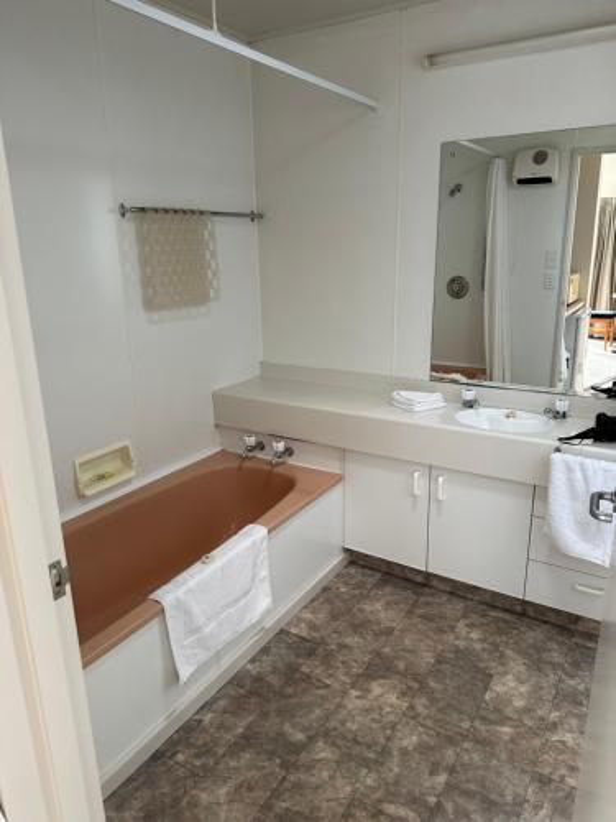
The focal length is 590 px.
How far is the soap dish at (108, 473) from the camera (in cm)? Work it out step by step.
Edge pixels: (75, 481), (134, 459)
Physical size: about 27.0 cm
Apparent size = sqrt((134 - 75)^2 + (481 - 459)^2) = 63 px
Distance = focal length * physical size / apparent size = 590 * 27.0 / 63 = 252.9 cm
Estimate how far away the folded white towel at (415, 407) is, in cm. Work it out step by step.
Edge pixels: (391, 404), (445, 406)
Physical size: about 24.4 cm
Apparent size = sqrt((445 - 391)^2 + (406 - 404)^2) = 54 px
Distance = focal length * physical size / apparent size = 590 * 24.4 / 54 = 266.6 cm
